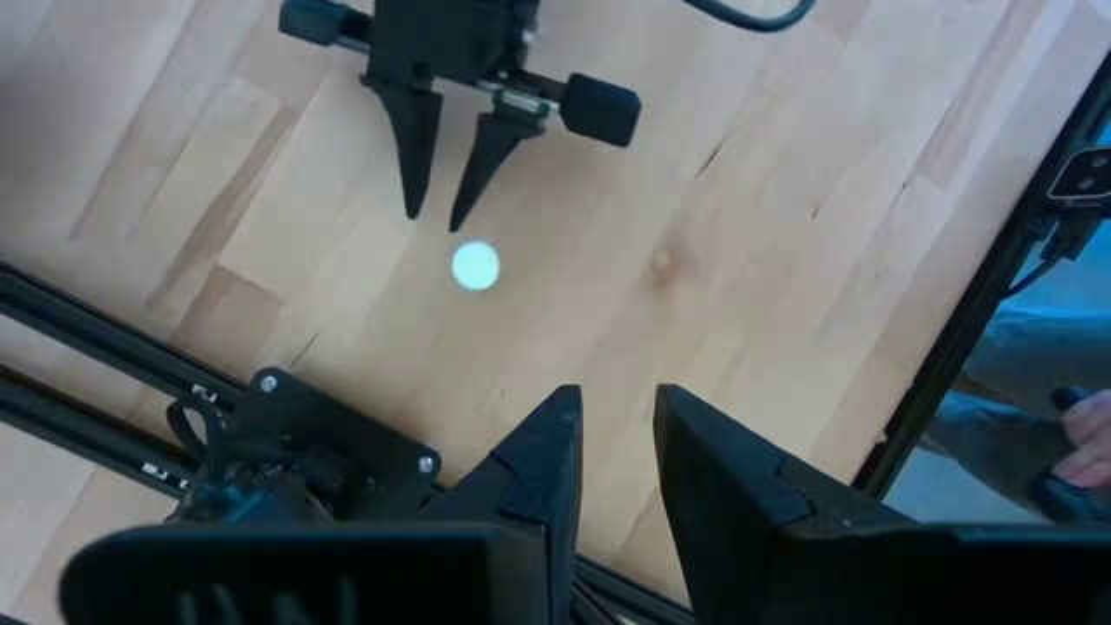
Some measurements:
The depth of the white cap at (x=476, y=266) is 36.9 cm.
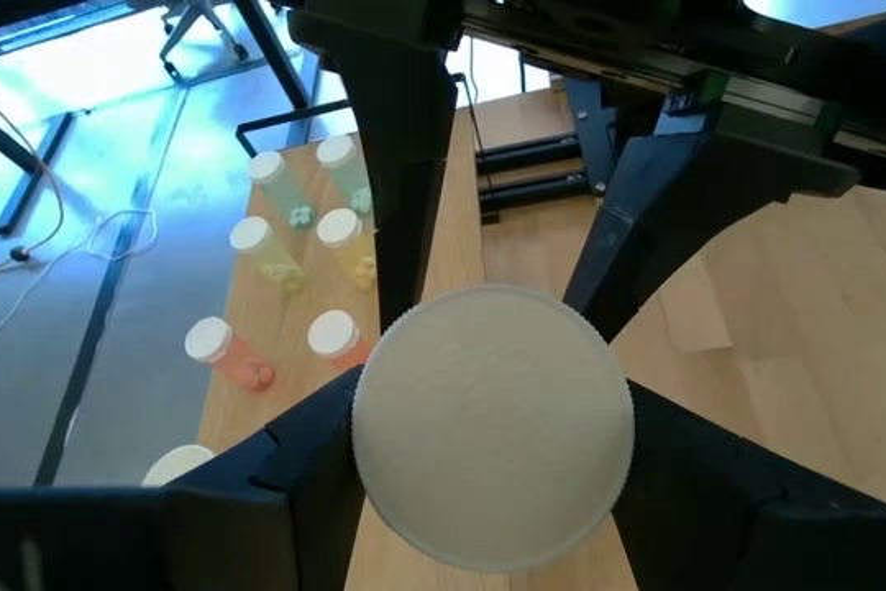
The depth of the white cap at (x=333, y=334) is 29.3 cm.
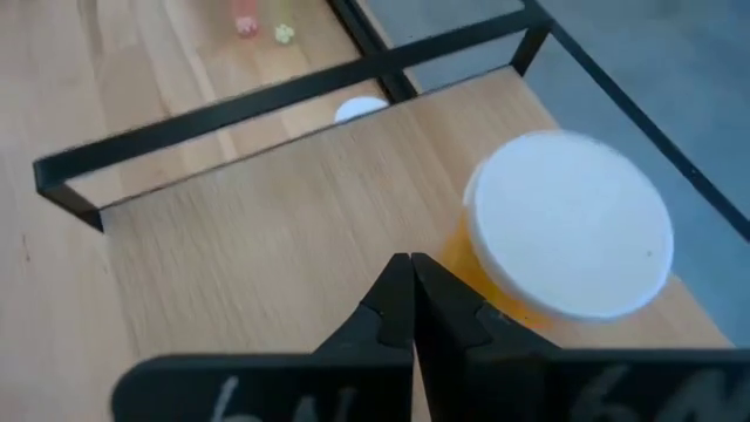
The depth of the white cap at (x=571, y=226) is 8.7 cm.
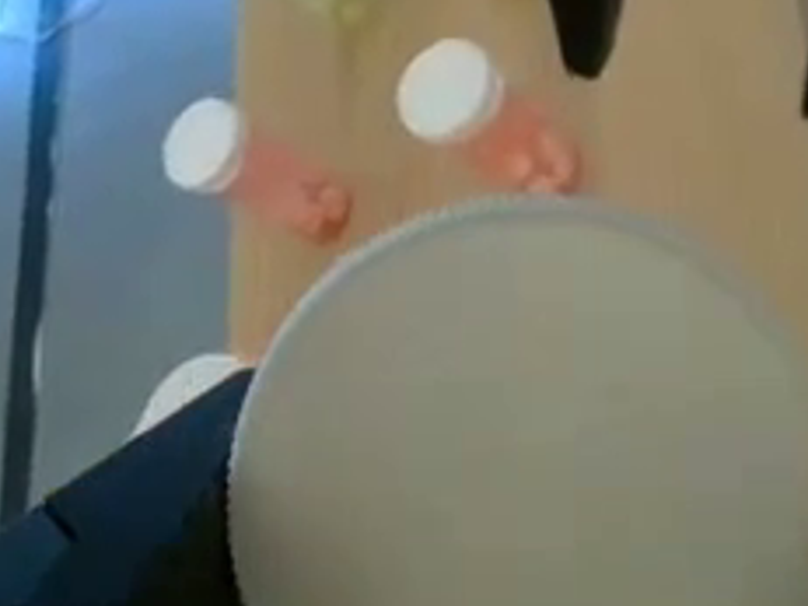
The depth of the white cap at (x=449, y=85) is 28.9 cm.
